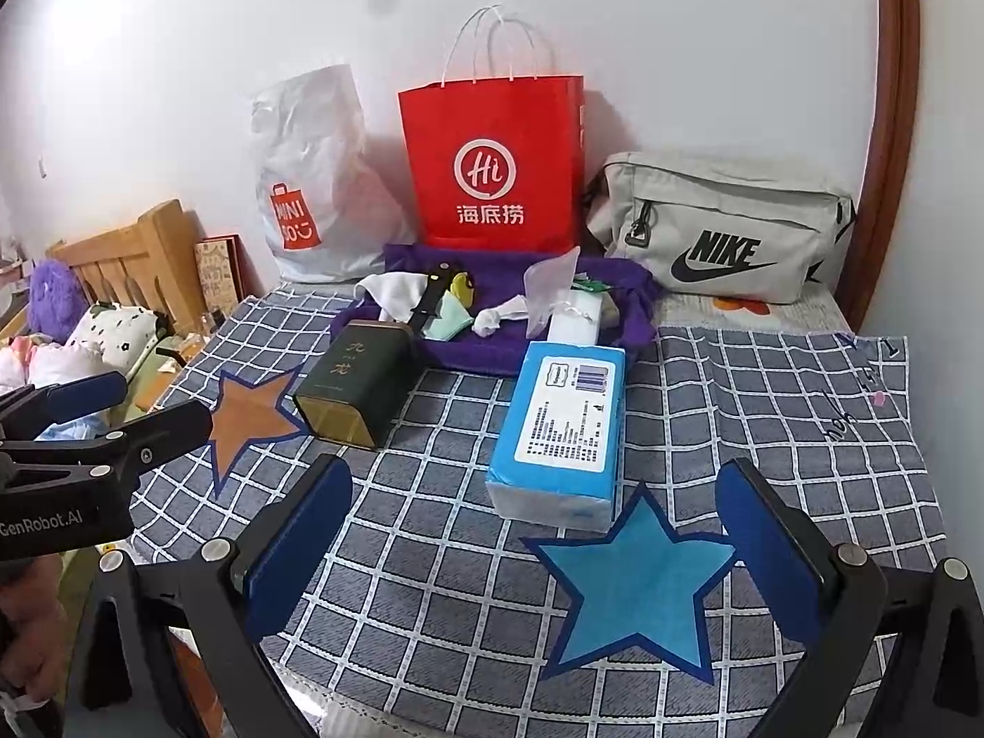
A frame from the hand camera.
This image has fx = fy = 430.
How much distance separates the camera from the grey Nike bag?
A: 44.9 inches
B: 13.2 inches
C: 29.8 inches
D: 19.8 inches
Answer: D
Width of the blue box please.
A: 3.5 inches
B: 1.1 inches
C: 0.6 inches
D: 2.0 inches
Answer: A
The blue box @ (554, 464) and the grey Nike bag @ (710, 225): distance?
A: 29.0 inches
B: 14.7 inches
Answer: B
